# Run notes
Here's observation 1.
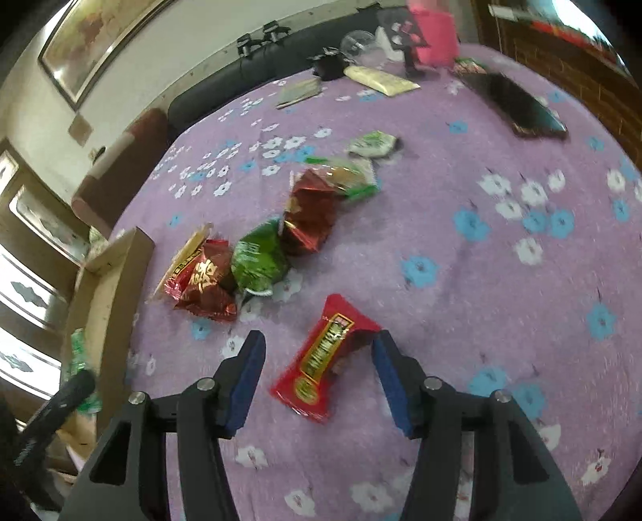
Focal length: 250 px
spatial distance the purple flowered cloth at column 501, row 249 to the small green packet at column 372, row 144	5.3 inches
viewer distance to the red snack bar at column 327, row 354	4.5 inches
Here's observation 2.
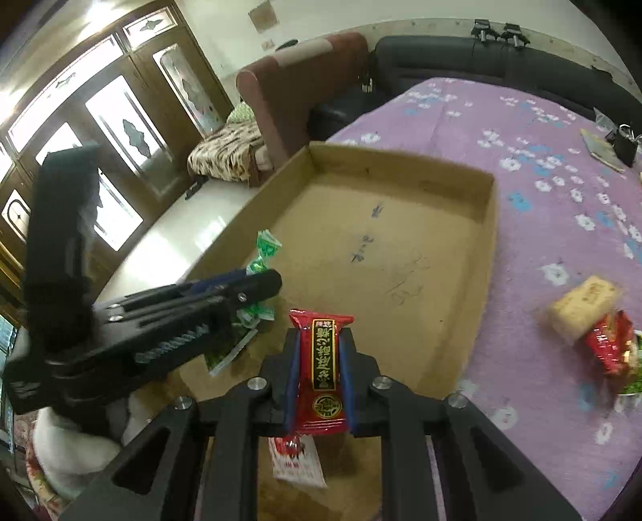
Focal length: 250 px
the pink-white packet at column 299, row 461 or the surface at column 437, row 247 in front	the pink-white packet at column 299, row 461
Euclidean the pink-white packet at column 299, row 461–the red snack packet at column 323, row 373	2.2 inches
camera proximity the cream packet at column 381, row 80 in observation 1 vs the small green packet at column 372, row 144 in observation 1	the small green packet
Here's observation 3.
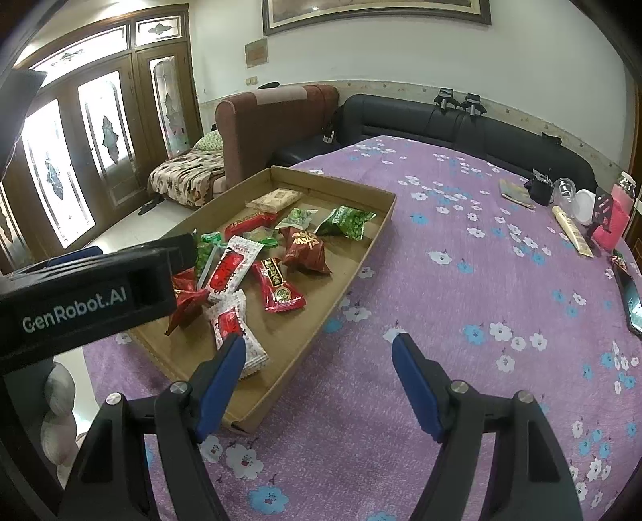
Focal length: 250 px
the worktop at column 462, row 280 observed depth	9.1 inches
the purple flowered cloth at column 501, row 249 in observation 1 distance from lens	4.7 inches
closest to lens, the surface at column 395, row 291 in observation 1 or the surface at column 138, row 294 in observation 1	the surface at column 395, row 291 in observation 1
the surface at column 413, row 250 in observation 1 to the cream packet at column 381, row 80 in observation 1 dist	11.0 inches
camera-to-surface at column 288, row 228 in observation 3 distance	9.7 inches
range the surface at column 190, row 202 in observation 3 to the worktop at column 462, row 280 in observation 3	76.6 inches
